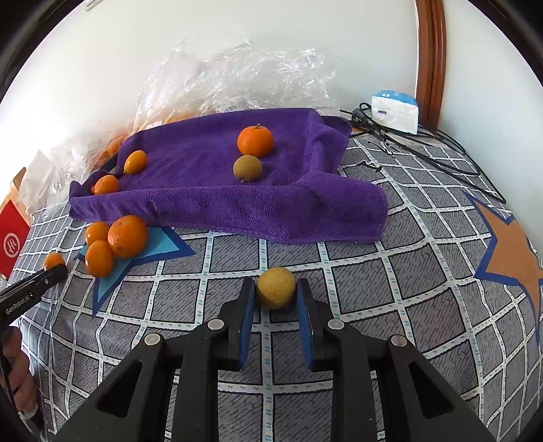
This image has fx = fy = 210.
### depth check: the surface at (240,246) vs the surface at (220,145), which is farther
Use a full sentence.
Of the surface at (240,246) and the surface at (220,145), the one farther from the camera is the surface at (220,145).

### am i right that the yellowish fruit at (276,287) is further from camera than the purple towel at (217,200)
nope

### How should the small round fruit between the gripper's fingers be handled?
Grip it gently and evenly so that it isn't squashed and doesn't roll away.

### Find the depth of the surface at (227,250). Use a full sentence.
Looking through the camera, the surface at (227,250) is about 0.154 m away.

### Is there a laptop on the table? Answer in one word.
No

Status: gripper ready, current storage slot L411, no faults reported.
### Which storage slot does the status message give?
The status message gives storage slot L411.

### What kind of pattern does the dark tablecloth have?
It has a grid of pale lines that looks like tiles or bricks, with some large star shapes.

